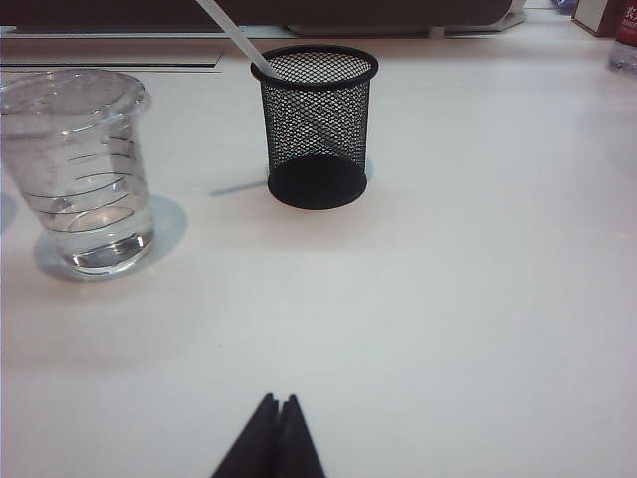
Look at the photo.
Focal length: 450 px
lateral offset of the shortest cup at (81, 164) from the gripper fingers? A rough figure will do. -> 12 cm left.
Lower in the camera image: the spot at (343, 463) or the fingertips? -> The spot at (343, 463).
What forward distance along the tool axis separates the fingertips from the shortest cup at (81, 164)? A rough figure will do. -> 16 cm.
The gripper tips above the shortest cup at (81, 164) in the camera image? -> No.
